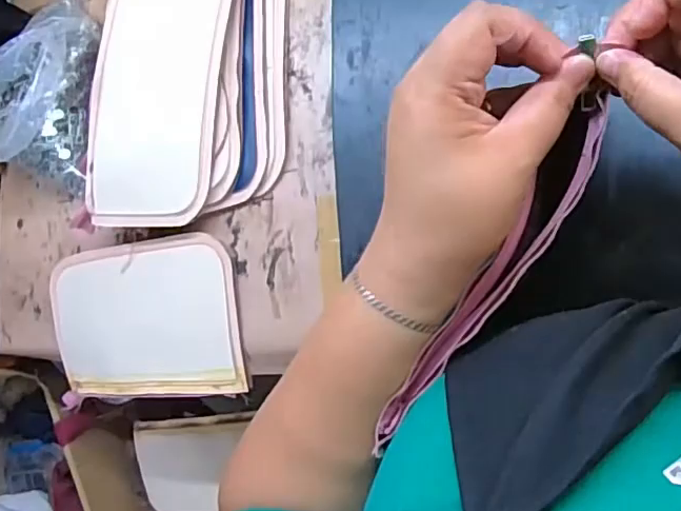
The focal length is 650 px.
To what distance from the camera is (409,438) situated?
0.293m

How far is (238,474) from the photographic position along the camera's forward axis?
0.358 m

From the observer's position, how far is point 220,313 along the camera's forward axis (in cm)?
52.1

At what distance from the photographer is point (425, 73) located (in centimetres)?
25.9

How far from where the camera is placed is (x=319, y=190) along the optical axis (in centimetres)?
49.2

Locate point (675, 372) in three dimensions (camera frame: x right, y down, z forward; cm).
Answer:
(12.4, 4.5, 21.6)

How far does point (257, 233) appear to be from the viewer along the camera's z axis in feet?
1.683

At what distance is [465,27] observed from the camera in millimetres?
250

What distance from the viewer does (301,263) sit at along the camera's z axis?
499mm

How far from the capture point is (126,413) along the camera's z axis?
81.1 cm
